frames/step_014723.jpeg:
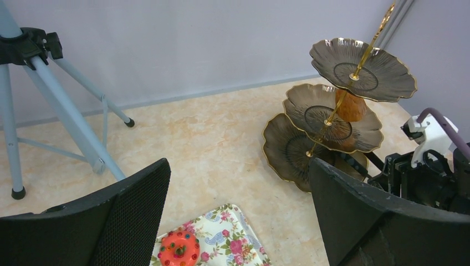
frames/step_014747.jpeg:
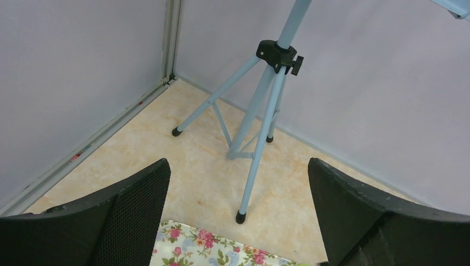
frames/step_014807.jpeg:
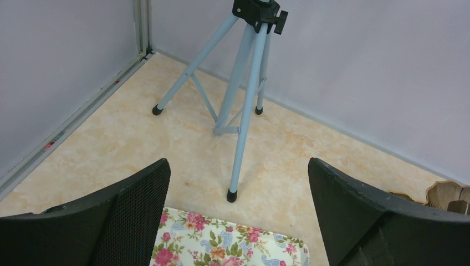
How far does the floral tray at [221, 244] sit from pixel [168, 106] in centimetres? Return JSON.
{"answer_cm": 31.7}
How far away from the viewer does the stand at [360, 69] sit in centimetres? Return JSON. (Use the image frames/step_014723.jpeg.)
{"answer_cm": 41.4}
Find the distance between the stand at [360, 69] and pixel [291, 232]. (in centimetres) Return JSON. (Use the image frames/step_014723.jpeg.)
{"answer_cm": 32.5}
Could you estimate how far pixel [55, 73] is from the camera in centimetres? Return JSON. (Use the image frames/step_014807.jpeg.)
{"answer_cm": 43.9}
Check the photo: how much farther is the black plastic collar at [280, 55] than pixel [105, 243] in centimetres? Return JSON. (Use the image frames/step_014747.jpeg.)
{"answer_cm": 26.4}
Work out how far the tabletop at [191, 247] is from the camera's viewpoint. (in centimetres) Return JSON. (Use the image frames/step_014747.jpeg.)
{"answer_cm": 42.1}
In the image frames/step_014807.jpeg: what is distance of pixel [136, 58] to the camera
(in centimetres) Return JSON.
{"answer_cm": 65.2}
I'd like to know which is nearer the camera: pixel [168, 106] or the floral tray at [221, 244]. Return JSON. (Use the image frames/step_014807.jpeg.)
{"answer": "floral tray at [221, 244]"}
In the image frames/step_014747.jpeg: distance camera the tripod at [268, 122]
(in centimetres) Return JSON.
{"answer_cm": 38.0}
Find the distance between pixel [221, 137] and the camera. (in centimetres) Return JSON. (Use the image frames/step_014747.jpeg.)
{"answer_cm": 61.2}
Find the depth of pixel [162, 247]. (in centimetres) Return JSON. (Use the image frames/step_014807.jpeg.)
{"answer_cm": 37.8}
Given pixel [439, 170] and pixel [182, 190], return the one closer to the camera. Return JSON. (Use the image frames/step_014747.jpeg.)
{"answer": "pixel [182, 190]"}
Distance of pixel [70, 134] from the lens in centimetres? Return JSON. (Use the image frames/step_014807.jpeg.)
{"answer_cm": 45.1}
